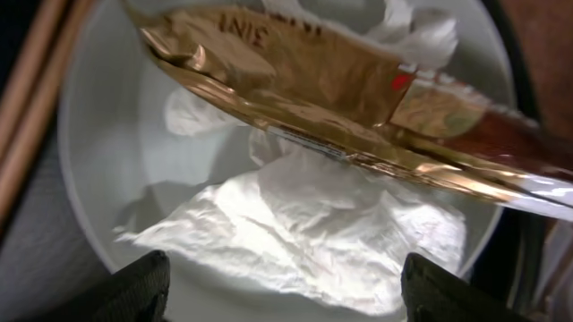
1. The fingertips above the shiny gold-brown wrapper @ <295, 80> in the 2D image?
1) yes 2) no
2
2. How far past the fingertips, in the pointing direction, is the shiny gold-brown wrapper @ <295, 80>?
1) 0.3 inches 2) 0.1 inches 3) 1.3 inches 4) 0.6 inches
3
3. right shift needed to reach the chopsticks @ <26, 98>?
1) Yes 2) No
2
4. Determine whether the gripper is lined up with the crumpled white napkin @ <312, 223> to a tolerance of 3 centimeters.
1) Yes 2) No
1
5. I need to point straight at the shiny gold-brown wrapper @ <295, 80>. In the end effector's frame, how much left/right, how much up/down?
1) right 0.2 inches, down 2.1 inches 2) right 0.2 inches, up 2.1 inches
2
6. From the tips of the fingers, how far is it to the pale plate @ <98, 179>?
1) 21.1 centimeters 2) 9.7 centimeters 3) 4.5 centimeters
2
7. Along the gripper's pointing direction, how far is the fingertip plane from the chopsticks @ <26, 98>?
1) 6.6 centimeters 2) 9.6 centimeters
1
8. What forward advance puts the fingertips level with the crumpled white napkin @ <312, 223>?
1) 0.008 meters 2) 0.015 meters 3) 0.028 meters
3
